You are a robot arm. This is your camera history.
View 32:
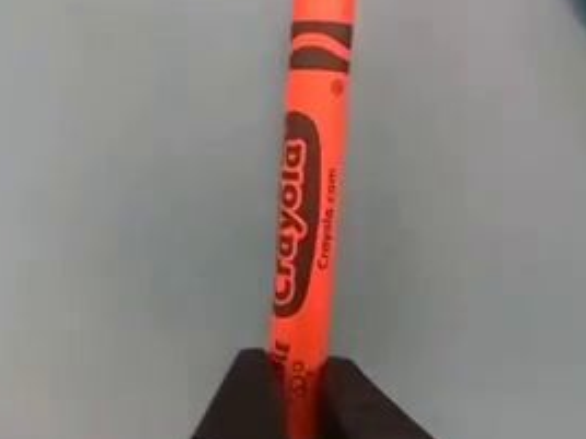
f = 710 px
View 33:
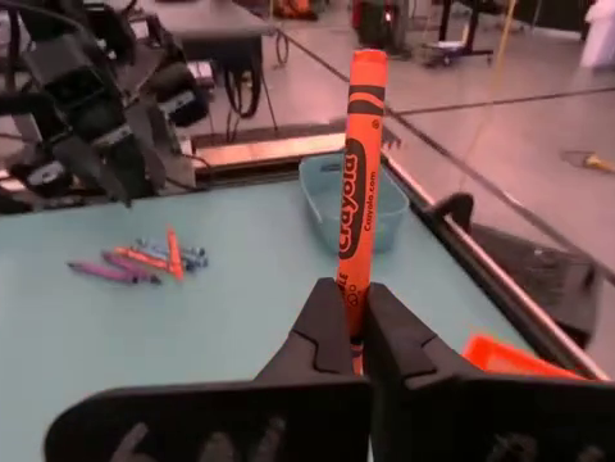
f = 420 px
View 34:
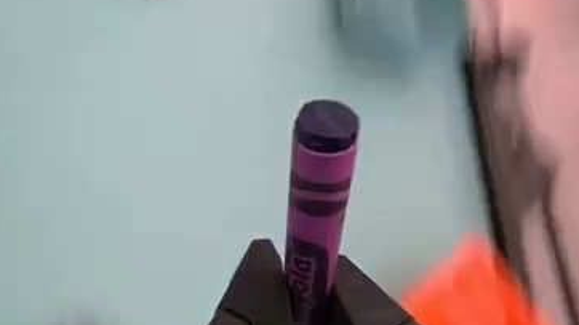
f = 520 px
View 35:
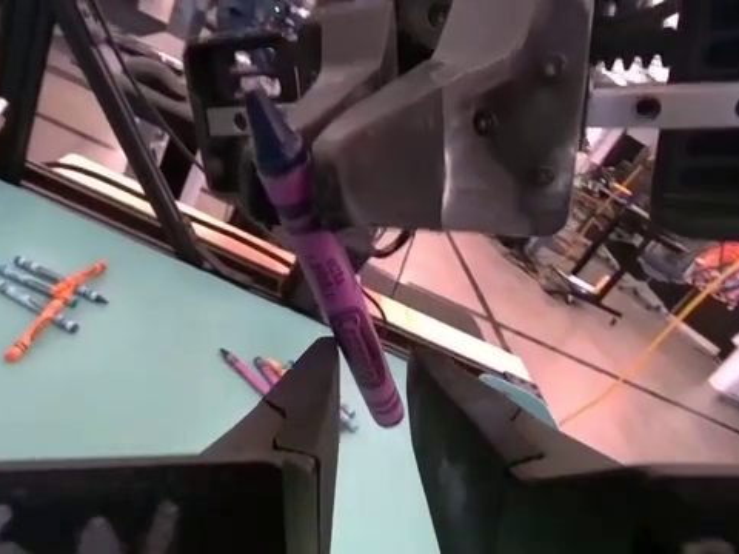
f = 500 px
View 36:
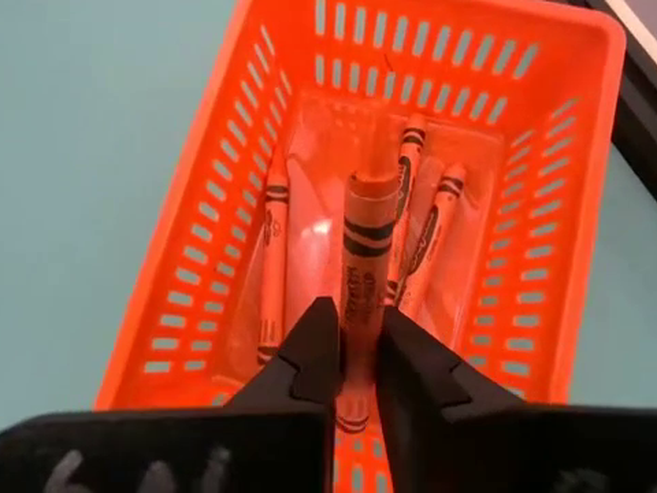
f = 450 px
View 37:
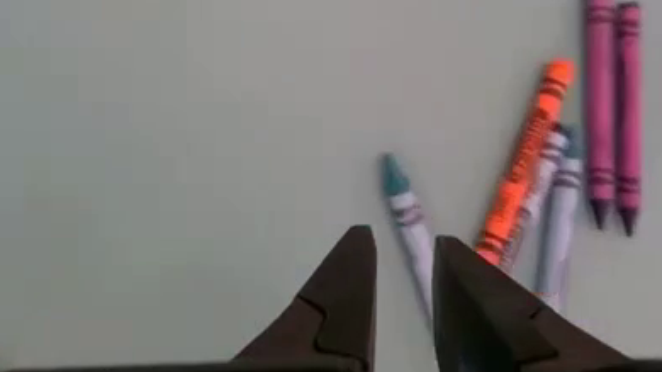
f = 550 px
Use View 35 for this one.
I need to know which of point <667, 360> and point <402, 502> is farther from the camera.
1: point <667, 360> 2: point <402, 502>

1

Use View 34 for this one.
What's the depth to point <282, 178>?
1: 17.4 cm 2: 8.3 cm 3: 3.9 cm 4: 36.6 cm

4

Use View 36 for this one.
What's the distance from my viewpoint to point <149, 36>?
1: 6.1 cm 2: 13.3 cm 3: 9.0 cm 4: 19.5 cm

4

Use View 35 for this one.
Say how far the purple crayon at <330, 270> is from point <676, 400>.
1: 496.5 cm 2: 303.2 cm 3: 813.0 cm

1

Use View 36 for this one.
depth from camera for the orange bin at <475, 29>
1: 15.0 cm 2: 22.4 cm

1

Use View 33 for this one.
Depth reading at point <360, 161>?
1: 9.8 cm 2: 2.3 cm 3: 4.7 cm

1

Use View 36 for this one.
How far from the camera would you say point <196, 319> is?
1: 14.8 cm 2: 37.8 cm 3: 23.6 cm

1

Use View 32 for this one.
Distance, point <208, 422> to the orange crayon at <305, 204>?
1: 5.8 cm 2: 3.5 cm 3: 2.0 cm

2

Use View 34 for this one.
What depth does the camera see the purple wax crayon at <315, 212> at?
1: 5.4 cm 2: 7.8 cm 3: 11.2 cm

2

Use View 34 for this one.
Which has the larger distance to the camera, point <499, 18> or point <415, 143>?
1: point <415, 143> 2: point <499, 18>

2

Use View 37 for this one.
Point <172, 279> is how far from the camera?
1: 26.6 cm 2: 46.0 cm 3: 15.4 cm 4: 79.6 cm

3

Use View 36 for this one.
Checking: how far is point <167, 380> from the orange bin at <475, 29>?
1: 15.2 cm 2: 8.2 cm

1

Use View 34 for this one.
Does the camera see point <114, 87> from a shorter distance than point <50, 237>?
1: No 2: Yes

1

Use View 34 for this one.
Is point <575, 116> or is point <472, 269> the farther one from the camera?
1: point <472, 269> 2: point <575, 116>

2

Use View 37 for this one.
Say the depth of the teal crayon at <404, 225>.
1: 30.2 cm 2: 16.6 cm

2

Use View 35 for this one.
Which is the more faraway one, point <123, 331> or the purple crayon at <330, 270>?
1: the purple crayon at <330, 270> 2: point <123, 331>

2

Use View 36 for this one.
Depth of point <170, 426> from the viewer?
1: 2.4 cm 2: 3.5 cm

2

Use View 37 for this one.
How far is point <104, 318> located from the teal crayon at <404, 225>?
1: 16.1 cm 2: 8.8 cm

2

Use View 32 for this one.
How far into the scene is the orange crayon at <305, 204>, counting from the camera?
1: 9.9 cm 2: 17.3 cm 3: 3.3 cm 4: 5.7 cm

1

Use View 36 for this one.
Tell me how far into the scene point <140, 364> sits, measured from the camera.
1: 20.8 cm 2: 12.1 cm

2

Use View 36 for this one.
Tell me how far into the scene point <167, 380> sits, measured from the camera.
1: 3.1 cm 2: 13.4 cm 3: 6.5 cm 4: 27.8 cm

2

